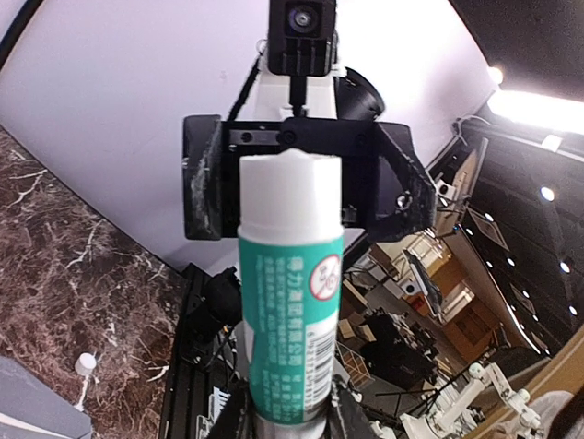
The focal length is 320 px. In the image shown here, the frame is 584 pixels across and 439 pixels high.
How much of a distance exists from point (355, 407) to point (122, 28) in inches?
29.50

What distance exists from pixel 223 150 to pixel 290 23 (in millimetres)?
81

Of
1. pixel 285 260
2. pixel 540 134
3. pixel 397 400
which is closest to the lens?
pixel 285 260

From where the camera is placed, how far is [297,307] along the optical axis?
6.3 cm

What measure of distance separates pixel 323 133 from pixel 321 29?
0.184 ft

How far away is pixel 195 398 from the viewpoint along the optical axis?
426 millimetres

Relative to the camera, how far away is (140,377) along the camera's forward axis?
38.1cm

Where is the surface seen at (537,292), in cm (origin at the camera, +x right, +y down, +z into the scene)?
(399.5, 117.2, 397.3)

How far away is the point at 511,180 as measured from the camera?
11.299 feet

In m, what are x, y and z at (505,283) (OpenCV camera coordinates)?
(3.992, 1.181, 4.911)

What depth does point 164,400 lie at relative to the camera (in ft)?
1.245

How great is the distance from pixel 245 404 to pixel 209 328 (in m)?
0.501

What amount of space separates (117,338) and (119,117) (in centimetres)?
46.1

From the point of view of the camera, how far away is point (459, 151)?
73.1 centimetres

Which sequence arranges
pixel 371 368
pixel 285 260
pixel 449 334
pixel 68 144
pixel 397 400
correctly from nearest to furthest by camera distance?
pixel 285 260
pixel 68 144
pixel 397 400
pixel 371 368
pixel 449 334

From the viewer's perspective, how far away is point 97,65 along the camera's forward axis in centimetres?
54.3

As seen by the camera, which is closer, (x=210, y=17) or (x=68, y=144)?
(x=210, y=17)

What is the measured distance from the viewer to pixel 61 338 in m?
0.320

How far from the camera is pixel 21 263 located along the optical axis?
13.46 inches

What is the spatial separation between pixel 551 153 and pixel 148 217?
33.60 inches

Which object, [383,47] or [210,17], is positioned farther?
[383,47]

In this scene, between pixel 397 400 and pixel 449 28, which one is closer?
pixel 449 28

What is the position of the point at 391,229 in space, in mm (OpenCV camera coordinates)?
(47, 4, 144)
